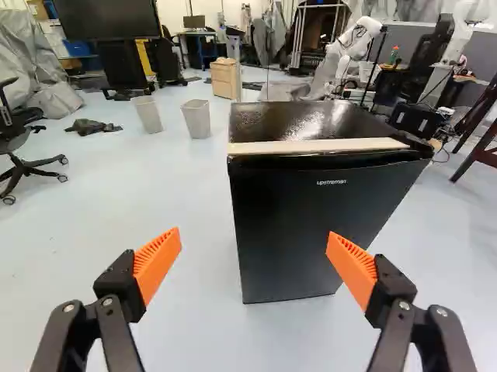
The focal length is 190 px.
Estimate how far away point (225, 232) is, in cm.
118.1
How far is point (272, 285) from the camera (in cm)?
77.6
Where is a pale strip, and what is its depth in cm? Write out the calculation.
Location: (318, 146)
Endpoints: (227, 150), (403, 143)
Apparent span = √((403 - 227)² + (150 - 143)²) = 176 px
True span ≈ 42.2 cm
Distance = focal length · true span / apparent span = 190 · 42.2 / 176 = 45.6 cm
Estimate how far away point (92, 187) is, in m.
1.517
